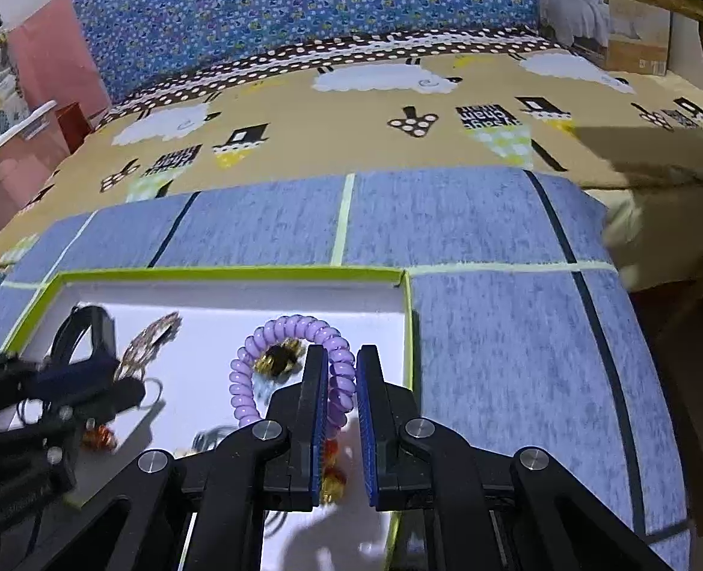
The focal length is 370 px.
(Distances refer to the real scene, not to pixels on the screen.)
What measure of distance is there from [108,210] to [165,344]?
253 millimetres

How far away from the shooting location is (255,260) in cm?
25.5

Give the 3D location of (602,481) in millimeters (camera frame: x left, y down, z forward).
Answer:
(-113, 89, 120)

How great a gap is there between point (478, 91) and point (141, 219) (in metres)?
0.634

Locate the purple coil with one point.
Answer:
(257,366)

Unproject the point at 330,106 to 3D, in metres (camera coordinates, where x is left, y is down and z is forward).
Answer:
(0.039, -0.342, 0.652)

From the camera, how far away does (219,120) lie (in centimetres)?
70.4

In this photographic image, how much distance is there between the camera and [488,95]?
1.984ft

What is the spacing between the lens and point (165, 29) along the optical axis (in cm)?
96.2

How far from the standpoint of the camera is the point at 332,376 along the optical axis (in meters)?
0.125

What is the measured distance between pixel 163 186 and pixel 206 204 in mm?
256

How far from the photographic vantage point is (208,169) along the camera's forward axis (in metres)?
0.526

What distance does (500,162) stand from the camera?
42.2 cm

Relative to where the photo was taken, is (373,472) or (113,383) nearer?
(373,472)

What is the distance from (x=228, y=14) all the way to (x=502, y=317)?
130.3cm

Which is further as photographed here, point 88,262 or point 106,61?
point 106,61

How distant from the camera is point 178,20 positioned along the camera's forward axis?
0.946 meters

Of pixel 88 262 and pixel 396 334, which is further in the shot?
pixel 88 262
